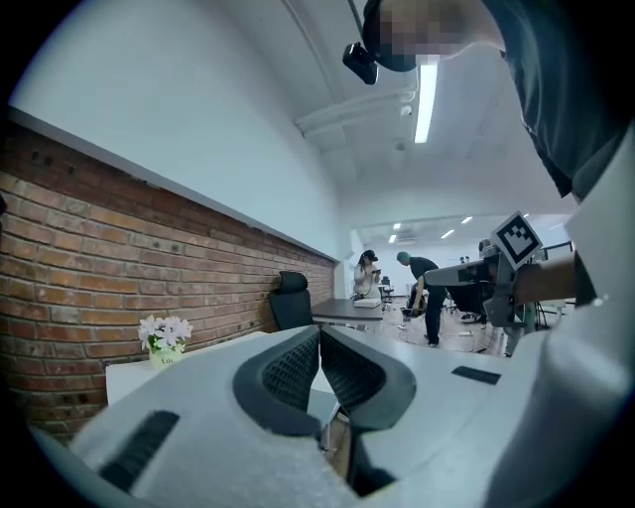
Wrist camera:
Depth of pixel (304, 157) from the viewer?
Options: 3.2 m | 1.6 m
1.6 m
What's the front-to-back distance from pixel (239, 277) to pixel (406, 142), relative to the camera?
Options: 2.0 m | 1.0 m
1.0 m
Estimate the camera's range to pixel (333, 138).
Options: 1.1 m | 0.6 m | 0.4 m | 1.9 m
1.9 m
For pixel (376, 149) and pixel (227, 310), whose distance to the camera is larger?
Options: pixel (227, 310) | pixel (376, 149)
pixel (376, 149)
